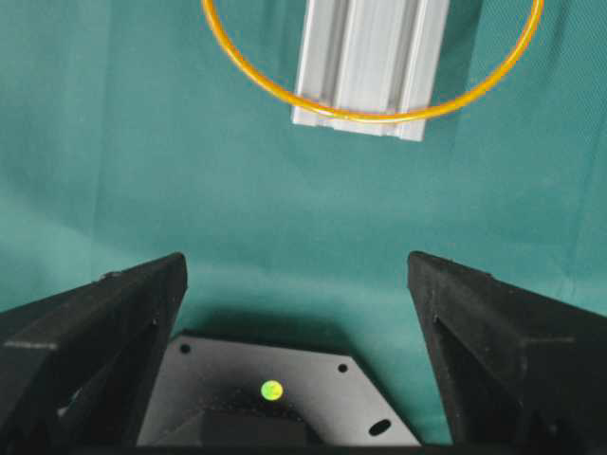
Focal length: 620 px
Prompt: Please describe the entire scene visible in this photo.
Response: A green surface fills most of the view, with a ridged, silver-coloured metallic strip lying on it near the top. A thin yellow-orange cable or tube curves across the strip. At the bottom, two dark gripper fingers extend in from the left and right, with a dark plate bearing a small yellow-green dot between them.

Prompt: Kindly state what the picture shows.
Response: The picture shows a gripper with two dark fingers over a green surface, with a curved yellow-orange cable or tube and a silver-coloured ridged strip ahead of it.

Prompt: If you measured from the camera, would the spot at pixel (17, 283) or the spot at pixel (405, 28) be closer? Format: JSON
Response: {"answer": "spot at pixel (405, 28)"}

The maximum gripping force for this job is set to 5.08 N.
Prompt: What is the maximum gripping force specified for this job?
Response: The maximum gripping force is 5.08 N.

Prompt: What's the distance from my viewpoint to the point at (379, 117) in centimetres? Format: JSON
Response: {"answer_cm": 28.3}

